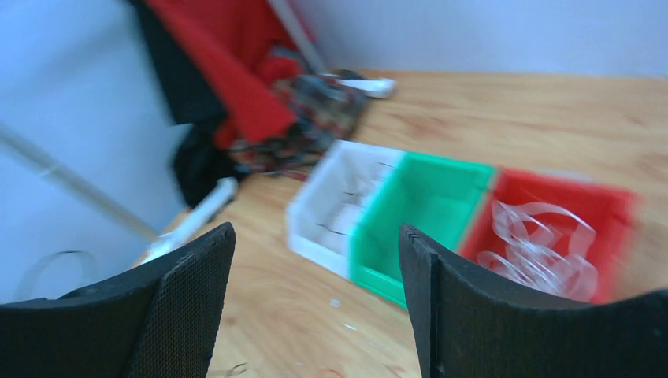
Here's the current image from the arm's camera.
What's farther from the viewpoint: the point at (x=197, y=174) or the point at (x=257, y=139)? the point at (x=197, y=174)
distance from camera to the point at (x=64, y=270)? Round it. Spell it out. twenty-seven inches
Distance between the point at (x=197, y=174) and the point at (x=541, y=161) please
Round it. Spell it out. twenty-four inches
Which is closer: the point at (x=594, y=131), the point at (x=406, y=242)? the point at (x=406, y=242)
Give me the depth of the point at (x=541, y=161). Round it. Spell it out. eighteen inches
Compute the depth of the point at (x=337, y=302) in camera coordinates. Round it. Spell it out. eighteen inches
